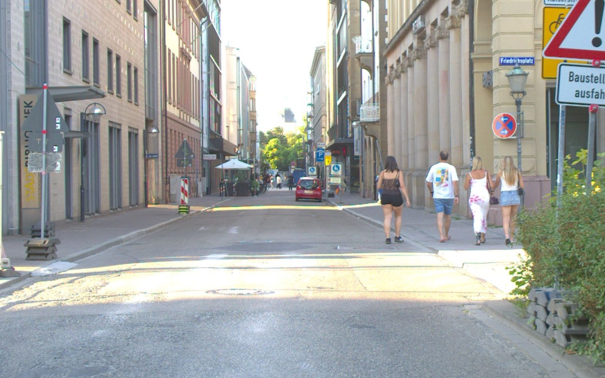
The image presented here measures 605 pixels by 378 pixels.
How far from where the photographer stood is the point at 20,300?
16.0m

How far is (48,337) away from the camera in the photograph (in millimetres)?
12126

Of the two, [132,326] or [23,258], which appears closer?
[132,326]

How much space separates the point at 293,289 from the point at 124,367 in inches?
221

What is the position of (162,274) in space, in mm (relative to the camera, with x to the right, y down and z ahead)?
(-1958, 1187, 18605)

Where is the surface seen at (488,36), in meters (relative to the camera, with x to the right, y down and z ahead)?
(4.91, -4.02, 35.31)

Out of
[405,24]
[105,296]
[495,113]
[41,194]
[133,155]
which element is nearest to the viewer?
[105,296]

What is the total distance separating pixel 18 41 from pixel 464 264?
15071 mm

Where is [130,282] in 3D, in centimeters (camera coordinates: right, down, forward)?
(-224, 122, 1741)

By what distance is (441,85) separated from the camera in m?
45.2

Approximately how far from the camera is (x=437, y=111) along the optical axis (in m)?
49.3

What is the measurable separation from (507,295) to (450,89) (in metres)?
29.6

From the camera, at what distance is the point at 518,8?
103 ft

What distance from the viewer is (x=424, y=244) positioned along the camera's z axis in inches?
997

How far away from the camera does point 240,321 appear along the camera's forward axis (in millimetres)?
12921

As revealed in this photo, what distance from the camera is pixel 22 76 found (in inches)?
1229

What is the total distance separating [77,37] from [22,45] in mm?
8782

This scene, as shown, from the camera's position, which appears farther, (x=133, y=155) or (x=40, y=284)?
(x=133, y=155)

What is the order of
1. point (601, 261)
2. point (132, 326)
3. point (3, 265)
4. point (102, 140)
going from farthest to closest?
point (102, 140), point (3, 265), point (132, 326), point (601, 261)

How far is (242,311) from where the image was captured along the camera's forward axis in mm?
13711

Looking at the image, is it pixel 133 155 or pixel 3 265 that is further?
pixel 133 155

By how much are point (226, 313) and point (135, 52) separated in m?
40.3

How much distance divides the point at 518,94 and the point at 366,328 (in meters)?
19.7
